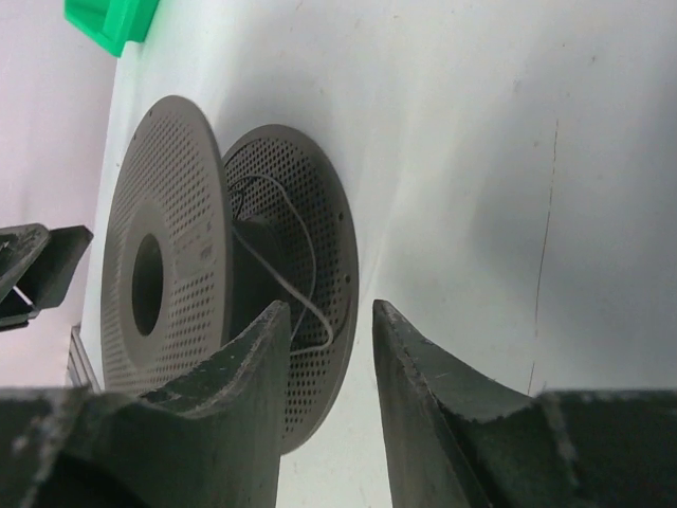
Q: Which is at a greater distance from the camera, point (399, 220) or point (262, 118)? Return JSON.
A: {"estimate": "point (262, 118)"}
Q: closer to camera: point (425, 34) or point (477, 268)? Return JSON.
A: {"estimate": "point (477, 268)"}
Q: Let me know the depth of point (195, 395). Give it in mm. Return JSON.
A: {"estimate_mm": 72}
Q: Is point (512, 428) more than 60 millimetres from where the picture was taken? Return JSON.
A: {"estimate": false}
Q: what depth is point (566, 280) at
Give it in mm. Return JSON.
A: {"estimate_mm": 135}
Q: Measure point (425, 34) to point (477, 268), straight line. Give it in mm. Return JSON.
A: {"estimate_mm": 99}
